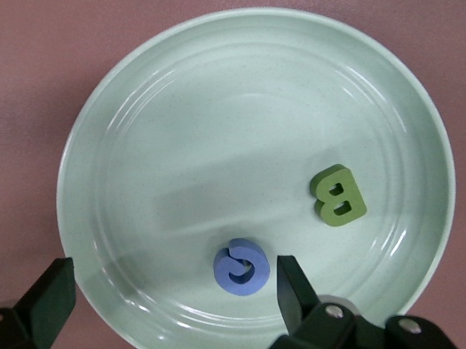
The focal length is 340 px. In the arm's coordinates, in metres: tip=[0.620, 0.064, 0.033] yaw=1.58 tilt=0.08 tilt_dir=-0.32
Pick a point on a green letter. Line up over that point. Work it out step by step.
Green letter: at (339, 206)
Where the gripper would land: (179, 232)
Gap right in the image ~ 0.088 m
Gap up in the image ~ 0.016 m
Image right, in the arm's axes = (cos(yaw), sin(yaw)) = (cos(1.58), sin(1.58)) = (-0.009, 1.000)
Image up, in the arm's axes = (-sin(yaw), cos(yaw)) = (-1.000, -0.009)
Move = gap right * image right + gap up * image up = 0.088 * (-0.009, 1.000) + 0.016 * (-1.000, -0.009) = (-0.017, 0.088) m
New position = tip + move = (0.620, 0.064) + (-0.017, 0.088) = (0.603, 0.152) m
Distance to move = sqrt((-0.017)**2 + 0.088**2) = 0.090 m
Lined up already (within 0.02 m)? 0.090 >= 0.02, so no
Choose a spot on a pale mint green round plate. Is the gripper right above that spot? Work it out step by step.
Pale mint green round plate: at (197, 146)
Where the gripper would land: (179, 232)
Gap right in the image ~ 0.010 m
Gap up in the image ~ 0.050 m
Image right, in the arm's axes = (cos(yaw), sin(yaw)) = (cos(1.58), sin(1.58)) = (-0.009, 1.000)
Image up, in the arm's axes = (-sin(yaw), cos(yaw)) = (-1.000, -0.009)
Move = gap right * image right + gap up * image up = 0.010 * (-0.009, 1.000) + 0.050 * (-1.000, -0.009) = (-0.050, 0.010) m
New position = tip + move = (0.620, 0.064) + (-0.050, 0.010) = (0.570, 0.074) m
Distance to move = sqrt((-0.050)**2 + 0.010**2) = 0.051 m
Lined up (within 0.02 m)? 0.051 >= 0.02, so no
